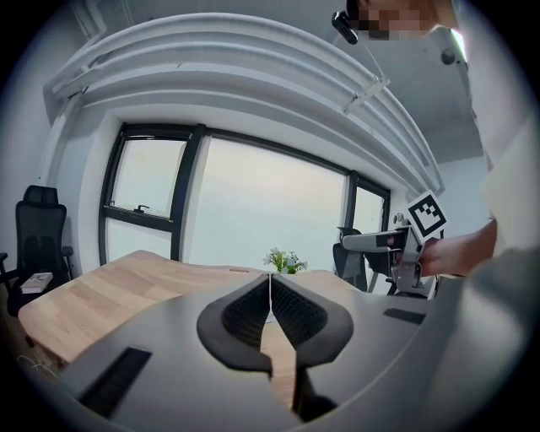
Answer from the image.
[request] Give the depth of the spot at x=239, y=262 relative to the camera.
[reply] 110.9 centimeters
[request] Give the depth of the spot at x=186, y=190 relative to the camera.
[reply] 88.3 centimeters
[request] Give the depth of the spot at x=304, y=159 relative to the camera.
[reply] 121.0 centimeters
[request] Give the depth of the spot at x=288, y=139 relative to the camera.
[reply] 101.2 centimeters
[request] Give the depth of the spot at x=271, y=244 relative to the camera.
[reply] 117.9 centimeters
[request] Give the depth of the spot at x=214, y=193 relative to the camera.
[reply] 104.0 centimeters
